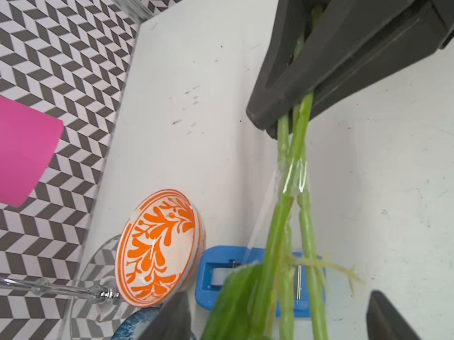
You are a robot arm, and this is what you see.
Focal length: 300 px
side offset the stems @ (293, 165) (inches; use signs: + is left) = -0.4
